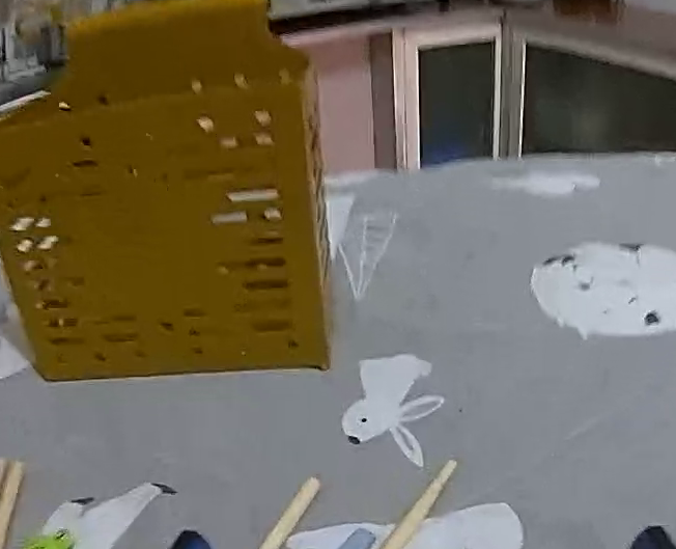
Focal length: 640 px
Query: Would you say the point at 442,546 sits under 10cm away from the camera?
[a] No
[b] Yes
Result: a
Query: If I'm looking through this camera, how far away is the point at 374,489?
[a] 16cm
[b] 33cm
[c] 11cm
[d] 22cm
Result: d
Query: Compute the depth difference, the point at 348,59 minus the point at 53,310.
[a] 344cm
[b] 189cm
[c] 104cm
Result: c
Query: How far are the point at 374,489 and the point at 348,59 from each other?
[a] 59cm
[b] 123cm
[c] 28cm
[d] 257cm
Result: b
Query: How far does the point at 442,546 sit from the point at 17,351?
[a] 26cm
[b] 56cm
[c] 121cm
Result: a
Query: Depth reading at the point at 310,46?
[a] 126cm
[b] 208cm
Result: a
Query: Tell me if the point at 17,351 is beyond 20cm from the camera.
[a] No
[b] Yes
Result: b
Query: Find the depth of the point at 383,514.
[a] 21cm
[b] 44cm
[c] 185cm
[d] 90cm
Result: a
